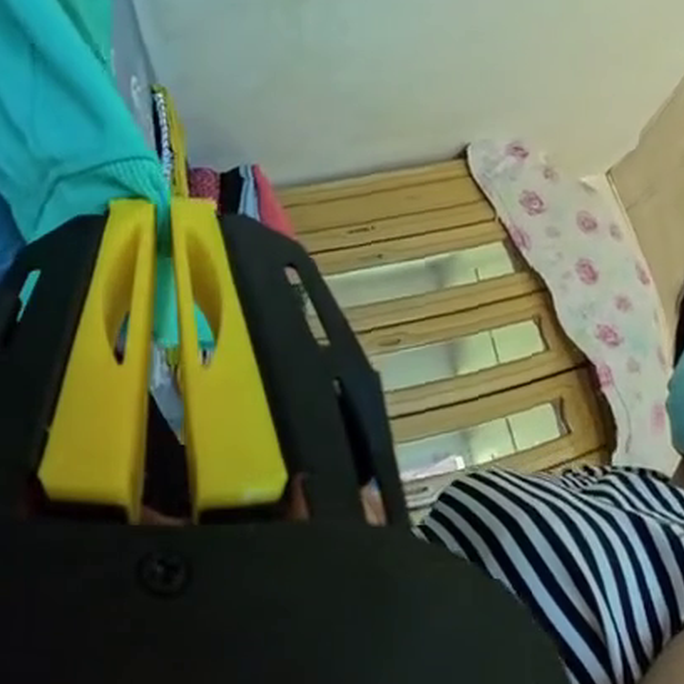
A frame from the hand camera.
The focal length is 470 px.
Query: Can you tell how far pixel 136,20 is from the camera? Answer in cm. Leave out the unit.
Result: 103.5
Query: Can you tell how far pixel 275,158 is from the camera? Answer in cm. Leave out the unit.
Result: 206.4
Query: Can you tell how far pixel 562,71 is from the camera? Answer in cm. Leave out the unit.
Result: 196.7
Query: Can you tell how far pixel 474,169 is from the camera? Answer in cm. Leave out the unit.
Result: 239.7
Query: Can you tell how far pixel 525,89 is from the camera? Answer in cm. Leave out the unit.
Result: 204.7
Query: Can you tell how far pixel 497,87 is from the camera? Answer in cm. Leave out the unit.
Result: 197.5
